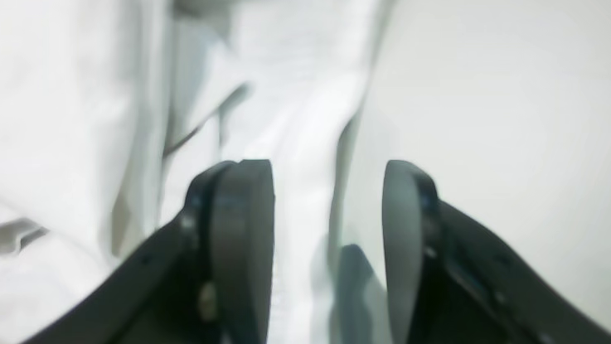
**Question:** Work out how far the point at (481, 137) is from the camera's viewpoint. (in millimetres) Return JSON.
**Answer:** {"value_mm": 138}

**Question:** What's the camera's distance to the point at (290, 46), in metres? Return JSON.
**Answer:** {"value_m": 0.182}

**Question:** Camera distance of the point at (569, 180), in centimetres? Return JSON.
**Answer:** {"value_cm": 12.3}

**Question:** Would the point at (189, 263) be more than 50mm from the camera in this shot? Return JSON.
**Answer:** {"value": true}

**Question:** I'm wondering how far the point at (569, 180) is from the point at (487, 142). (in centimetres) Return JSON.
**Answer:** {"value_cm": 2.6}

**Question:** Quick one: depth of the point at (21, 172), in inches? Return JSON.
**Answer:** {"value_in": 8.5}

